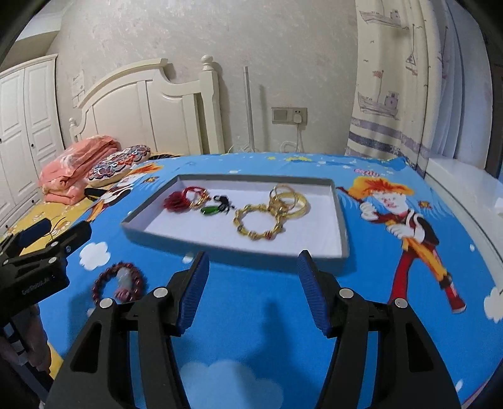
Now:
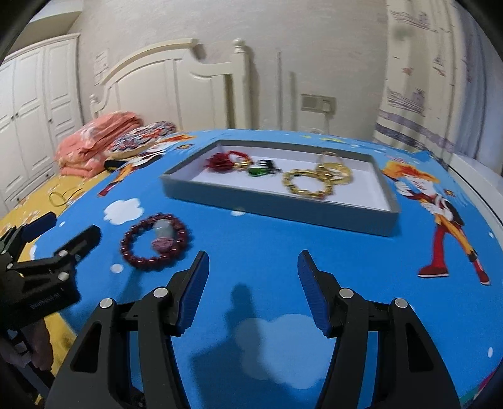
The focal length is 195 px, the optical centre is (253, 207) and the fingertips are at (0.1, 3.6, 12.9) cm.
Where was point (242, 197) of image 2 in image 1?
[192, 243]
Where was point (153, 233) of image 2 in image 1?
[116, 282]
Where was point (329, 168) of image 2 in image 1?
[286, 199]
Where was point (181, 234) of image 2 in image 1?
[137, 284]
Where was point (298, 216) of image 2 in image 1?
[244, 262]
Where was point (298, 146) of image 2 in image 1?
[255, 176]
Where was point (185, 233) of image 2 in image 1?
[141, 283]
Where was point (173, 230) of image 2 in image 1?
[131, 280]
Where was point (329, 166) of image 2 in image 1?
[285, 196]
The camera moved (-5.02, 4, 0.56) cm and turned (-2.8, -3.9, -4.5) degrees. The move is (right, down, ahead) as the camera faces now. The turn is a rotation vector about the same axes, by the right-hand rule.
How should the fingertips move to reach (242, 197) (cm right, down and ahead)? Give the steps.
Same point in image 1: (192, 243)
Lens distortion: too large to triangulate
Depth by eye ≈ 20.7 cm
Right of the camera = (x − centre x) × depth ÷ focal length = (242 − 253) × 20.7 ÷ 195 = -1.2 cm
Down from the camera = (y − centre y) × depth ÷ focal length = (197 − 207) × 20.7 ÷ 195 = -1.1 cm
Offset = (right, down, depth) − fingertips = (-1.2, -1.1, 20.7) − (0.1, 3.6, 12.9) = (-1.3, -4.7, 7.8) cm
Between the fingers? no
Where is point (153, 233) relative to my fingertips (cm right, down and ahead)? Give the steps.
Same point in image 1: (116, 282)
Lens distortion: too large to triangulate
Depth by eye ≈ 19.7 cm
Right of the camera ≈ -11.3 cm
Down from the camera ≈ 2.9 cm
Offset = (right, down, depth) − fingertips = (-11.3, 2.9, 19.7) − (0.1, 3.6, 12.9) = (-11.4, -0.7, 6.8) cm
Between the fingers? no
